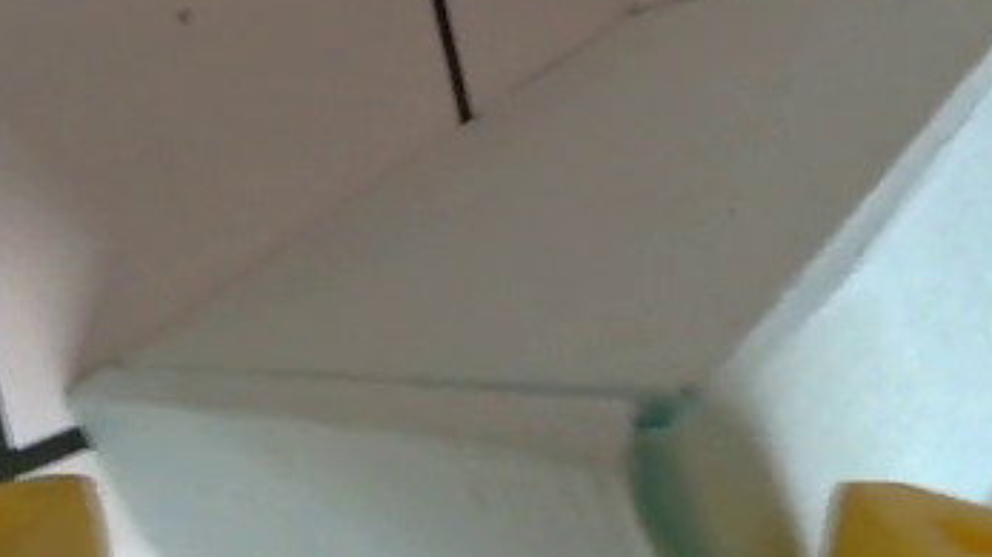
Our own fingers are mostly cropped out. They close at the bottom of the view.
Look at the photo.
What is the two-direction offset between the gripper axis and the box seen at (681, 261) (m)?
Answer: right 0.023 meters and up 0.007 meters
Would the gripper still be short of the box seen at (681, 261) after advancing 0.05 meters in the direction it points? Return a boolean.
Answer: false
